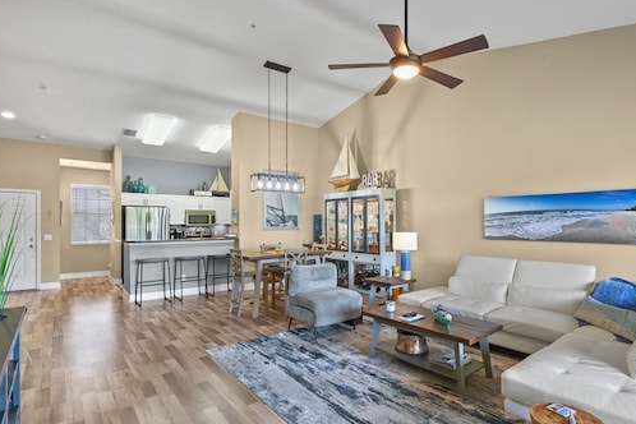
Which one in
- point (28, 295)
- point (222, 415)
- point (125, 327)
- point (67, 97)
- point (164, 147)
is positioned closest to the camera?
point (222, 415)

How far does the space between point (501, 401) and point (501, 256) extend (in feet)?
7.51

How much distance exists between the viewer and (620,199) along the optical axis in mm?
3388

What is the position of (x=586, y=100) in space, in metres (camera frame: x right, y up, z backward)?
(2.96, 1.22, -3.66)

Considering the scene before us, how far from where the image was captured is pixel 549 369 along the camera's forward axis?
2.16m

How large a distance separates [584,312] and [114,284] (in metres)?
8.62

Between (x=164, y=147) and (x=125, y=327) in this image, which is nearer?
(x=125, y=327)

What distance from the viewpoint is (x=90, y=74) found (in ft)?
17.0

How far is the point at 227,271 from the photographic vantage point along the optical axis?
24.0ft

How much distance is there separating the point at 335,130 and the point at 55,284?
6.71 meters

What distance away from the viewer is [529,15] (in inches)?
137

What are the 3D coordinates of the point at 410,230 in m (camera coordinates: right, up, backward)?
(1.53, -0.31, -5.63)

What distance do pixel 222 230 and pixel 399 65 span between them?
7.44 m

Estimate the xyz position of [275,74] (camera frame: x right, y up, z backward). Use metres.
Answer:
(-0.62, 2.06, -5.47)

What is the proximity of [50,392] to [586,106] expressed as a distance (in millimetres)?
5795

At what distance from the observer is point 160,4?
3.86 metres

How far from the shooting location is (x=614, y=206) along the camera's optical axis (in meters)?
3.43

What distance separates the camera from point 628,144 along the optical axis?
132 inches

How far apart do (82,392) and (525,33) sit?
5578mm

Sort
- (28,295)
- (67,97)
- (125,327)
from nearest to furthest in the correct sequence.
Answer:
(125,327) < (67,97) < (28,295)

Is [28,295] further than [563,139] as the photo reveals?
Yes

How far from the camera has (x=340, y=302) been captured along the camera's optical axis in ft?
13.7

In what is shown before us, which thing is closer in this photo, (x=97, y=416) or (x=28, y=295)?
(x=97, y=416)
